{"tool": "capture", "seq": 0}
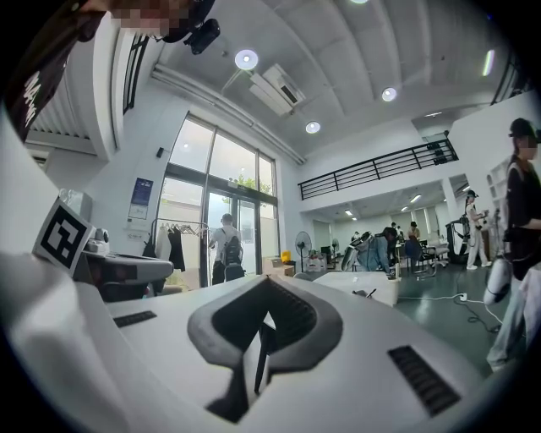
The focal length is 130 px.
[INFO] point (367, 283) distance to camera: 0.76 m
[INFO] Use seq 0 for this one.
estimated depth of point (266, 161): 4.62 m
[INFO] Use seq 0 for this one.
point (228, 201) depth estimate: 3.06 m
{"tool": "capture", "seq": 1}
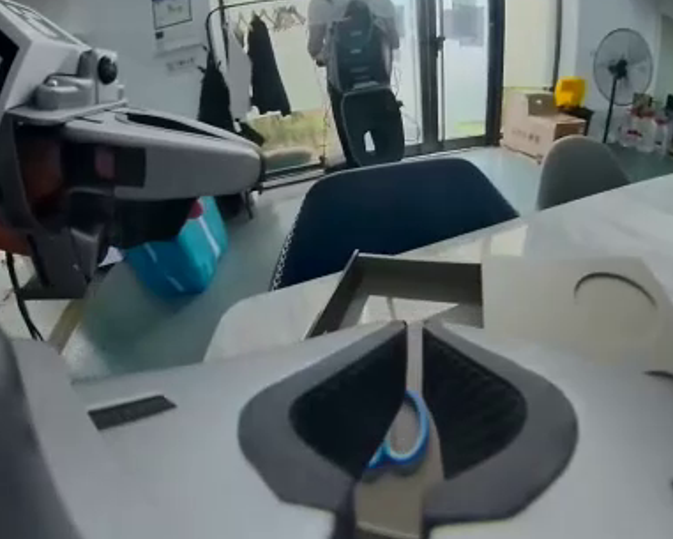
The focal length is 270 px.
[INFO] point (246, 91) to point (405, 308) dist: 1.77 m
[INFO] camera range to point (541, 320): 0.17 m
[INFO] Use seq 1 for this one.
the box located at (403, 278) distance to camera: 0.28 m
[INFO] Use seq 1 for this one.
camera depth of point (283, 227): 1.82 m
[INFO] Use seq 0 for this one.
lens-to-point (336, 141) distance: 4.30 m
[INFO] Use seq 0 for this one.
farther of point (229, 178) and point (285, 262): point (285, 262)
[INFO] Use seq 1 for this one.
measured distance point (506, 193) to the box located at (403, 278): 1.84 m
